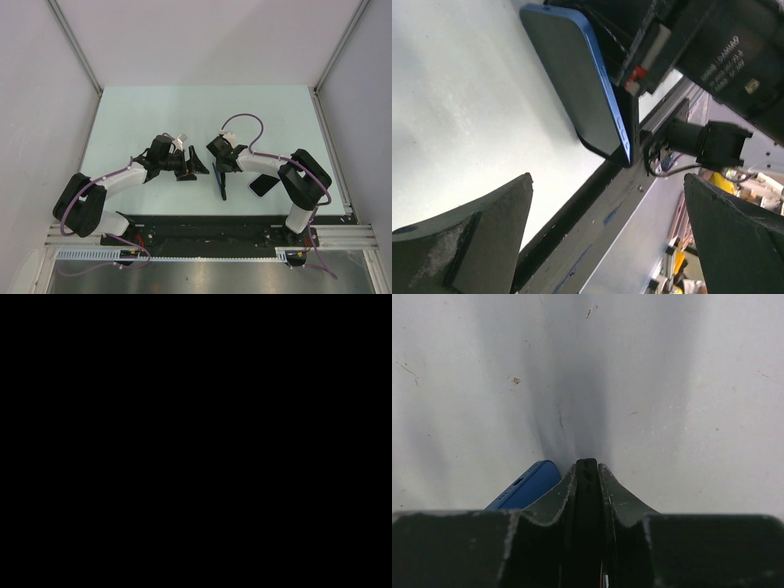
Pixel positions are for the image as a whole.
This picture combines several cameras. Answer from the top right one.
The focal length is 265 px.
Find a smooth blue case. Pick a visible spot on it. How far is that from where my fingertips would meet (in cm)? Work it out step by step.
Where the fingertips would meet: at (607, 179), depth ≈ 14.9 cm
Smooth blue case: at (610, 102), depth ≈ 18.8 cm
Ahead = object depth - fingertip depth = 18.8 - 14.9 = 3.9 cm
Right of the fingertips ≈ 0.1 cm
Down from the fingertips ≈ -5.0 cm
Distance = √(ahead² + right² + down²) = √(3.9² + 0.1² + (-5.0)²) = 6.3 cm
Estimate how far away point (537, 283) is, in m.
0.29
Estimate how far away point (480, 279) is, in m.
0.09
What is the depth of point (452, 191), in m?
0.18
